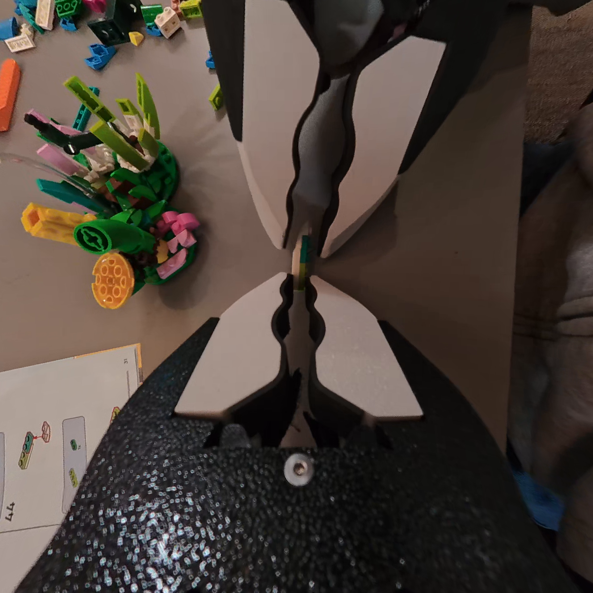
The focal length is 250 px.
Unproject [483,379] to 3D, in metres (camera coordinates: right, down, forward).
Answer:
(0.097, 0.043, 0.128)

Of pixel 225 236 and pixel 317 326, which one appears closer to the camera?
pixel 317 326

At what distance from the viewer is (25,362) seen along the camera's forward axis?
177 mm

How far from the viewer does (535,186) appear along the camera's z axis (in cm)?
22.5

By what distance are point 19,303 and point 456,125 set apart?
0.326 meters

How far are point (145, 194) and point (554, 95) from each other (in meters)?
1.329

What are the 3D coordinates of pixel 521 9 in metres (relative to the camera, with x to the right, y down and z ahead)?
(0.139, -0.177, 0.153)

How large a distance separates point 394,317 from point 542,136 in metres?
1.159

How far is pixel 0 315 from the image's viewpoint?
18.8cm

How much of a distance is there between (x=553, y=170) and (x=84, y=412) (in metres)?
0.425

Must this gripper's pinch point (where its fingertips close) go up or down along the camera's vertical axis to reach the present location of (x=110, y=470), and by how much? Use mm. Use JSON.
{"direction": "down", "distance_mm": 46}

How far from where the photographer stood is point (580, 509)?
123 mm

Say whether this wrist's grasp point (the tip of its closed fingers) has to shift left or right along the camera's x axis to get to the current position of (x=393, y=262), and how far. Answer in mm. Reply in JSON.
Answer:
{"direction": "right", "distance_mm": 56}

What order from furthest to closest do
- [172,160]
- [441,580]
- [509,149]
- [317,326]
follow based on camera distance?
[172,160]
[509,149]
[317,326]
[441,580]

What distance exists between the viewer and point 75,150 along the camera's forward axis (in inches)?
5.58

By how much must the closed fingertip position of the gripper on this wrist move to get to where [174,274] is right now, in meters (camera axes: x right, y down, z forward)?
(-0.082, -0.005, 0.023)

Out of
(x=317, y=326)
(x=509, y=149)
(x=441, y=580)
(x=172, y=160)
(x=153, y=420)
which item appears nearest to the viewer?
(x=441, y=580)

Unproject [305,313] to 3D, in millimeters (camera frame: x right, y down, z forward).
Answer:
(6, 10, 150)

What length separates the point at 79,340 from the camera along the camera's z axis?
6.81 inches

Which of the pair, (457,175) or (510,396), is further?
(510,396)

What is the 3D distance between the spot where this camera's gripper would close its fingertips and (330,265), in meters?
0.024

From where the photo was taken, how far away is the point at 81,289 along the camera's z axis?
0.179 metres

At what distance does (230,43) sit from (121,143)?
93 mm

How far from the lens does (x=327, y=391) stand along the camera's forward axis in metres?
0.069

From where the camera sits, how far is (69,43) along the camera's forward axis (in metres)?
0.220

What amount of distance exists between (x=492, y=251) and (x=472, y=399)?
80 millimetres
